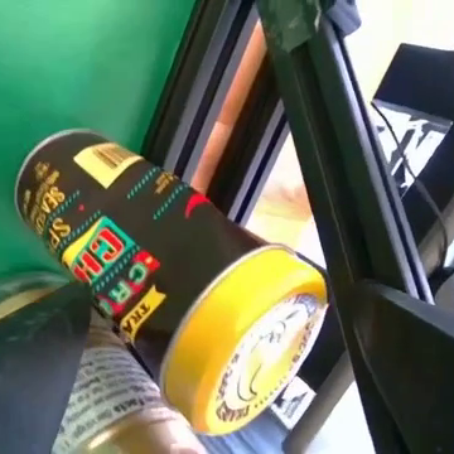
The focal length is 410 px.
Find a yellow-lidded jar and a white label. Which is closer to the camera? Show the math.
Yellow-lidded jar: at (164, 273), depth ≈ 10.5 cm
White label: at (117, 394), depth ≈ 13.5 cm
Compare the depths: 10.5 < 13.5
Closer: yellow-lidded jar
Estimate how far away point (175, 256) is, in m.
0.106
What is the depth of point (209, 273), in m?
0.101
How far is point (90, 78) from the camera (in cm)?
15.3
